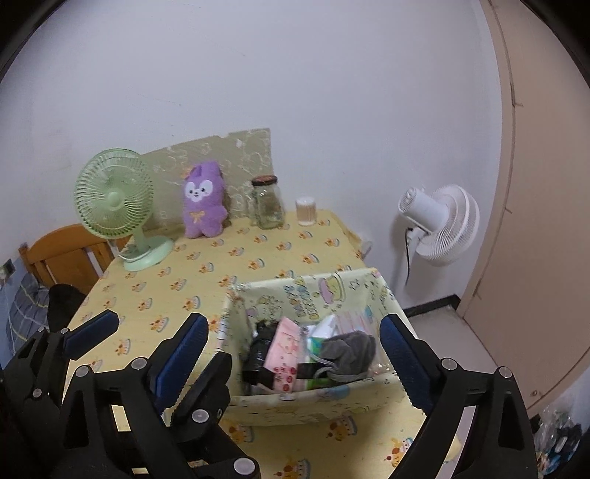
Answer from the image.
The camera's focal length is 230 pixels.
closest to cam between the yellow cartoon-print fabric bin at (306, 295) and the cotton-swab tub at (306, 211)?
=> the yellow cartoon-print fabric bin
Give me the depth of the white floor fan at (439, 225). (Unit: m)
=> 0.602 metres
How long would a straight line from the purple plush rabbit at (204, 201) to the pink tissue pack at (284, 350) be? (Unit: m)
=> 0.490 metres
Who is nearer to the camera, the grey drawstring pouch at (349, 356) or point (256, 355)?
=> the grey drawstring pouch at (349, 356)
which of the pink tissue pack at (284, 350) and the purple plush rabbit at (204, 201) does the camera see from farther away
=> the purple plush rabbit
